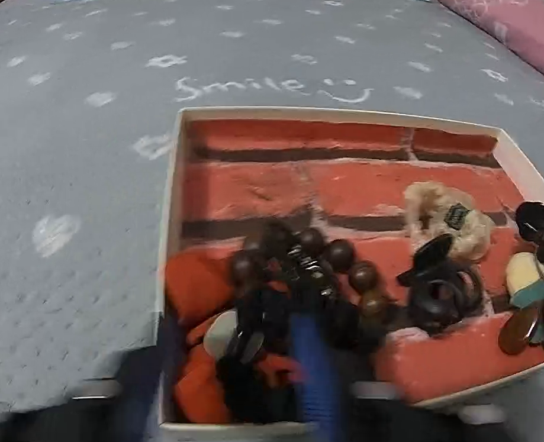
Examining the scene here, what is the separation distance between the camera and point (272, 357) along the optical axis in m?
0.147

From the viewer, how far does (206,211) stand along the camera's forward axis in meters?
0.251

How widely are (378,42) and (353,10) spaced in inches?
10.28

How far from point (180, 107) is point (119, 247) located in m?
0.192

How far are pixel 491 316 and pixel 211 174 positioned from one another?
0.229m

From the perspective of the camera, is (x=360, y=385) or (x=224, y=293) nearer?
(x=360, y=385)

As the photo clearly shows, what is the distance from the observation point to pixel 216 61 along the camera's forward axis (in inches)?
18.07

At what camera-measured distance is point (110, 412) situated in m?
0.067

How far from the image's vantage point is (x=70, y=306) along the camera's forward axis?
0.192m

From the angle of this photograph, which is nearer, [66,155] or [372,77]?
[66,155]

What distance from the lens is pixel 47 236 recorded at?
0.746ft

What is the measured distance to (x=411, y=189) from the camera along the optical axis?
24.7cm

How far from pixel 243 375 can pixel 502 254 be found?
228mm

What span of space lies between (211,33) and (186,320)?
53.8 cm

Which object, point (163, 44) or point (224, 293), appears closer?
point (224, 293)

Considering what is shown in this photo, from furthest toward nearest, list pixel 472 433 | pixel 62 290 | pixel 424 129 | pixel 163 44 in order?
pixel 163 44 → pixel 424 129 → pixel 62 290 → pixel 472 433

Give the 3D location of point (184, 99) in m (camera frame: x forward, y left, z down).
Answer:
(0.376, 0.093, -0.133)

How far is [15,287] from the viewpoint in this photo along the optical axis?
19.4 centimetres

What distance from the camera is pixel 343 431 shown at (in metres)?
0.072

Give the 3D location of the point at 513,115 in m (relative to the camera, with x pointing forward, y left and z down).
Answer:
(0.449, -0.369, -0.160)

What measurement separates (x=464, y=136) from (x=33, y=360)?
407 mm

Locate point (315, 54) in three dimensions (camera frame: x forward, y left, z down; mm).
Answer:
(513, -70, -252)

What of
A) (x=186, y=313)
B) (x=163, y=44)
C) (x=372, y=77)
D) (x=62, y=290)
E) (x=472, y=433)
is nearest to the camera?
(x=472, y=433)
